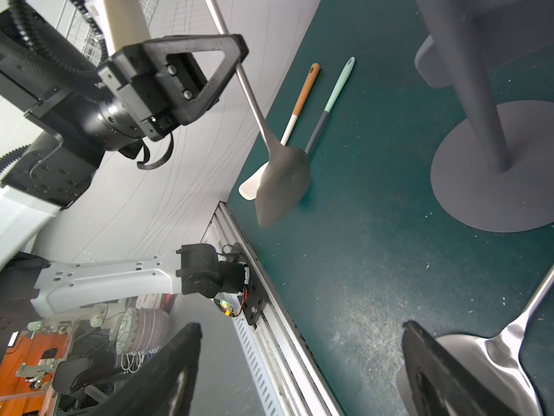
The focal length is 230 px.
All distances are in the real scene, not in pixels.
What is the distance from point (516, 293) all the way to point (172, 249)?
2.677 feet

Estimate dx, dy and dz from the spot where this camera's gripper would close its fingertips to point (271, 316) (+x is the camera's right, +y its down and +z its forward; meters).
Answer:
(-0.017, 0.146, 0.360)

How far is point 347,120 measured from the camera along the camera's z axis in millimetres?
441

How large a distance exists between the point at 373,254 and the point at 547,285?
17.2 cm

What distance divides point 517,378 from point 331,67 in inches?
22.24

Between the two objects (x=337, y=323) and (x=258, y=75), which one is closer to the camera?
(x=337, y=323)

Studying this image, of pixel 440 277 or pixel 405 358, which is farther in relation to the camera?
pixel 440 277

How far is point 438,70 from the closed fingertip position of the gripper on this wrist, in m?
0.18

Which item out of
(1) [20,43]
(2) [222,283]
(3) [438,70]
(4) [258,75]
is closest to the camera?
(3) [438,70]

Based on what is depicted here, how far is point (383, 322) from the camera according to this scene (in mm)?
291

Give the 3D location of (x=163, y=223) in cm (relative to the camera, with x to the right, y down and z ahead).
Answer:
(-33.9, 4.3, 74.6)

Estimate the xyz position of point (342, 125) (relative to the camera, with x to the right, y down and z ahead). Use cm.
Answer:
(13.1, -15.2, 44.8)

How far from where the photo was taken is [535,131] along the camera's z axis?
21.8 centimetres

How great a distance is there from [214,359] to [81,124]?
516 mm

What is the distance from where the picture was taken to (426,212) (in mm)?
284

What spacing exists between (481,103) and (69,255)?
88.9 cm

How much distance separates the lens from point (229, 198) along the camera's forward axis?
0.75m

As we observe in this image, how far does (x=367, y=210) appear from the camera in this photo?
353mm

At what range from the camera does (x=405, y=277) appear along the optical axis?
0.28m

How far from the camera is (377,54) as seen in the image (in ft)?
1.40

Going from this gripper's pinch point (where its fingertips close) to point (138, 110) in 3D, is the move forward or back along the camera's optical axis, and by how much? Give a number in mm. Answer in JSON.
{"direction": "forward", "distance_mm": 123}

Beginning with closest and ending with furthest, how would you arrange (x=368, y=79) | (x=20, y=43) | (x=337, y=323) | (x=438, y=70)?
(x=438, y=70) → (x=20, y=43) → (x=337, y=323) → (x=368, y=79)

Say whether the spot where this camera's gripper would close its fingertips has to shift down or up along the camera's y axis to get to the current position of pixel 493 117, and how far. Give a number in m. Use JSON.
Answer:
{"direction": "up", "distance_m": 0.115}

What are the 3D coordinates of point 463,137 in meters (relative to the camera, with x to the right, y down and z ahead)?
(0.234, -0.082, 0.271)

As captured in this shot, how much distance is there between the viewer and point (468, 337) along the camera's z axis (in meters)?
0.22

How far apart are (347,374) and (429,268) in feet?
0.57
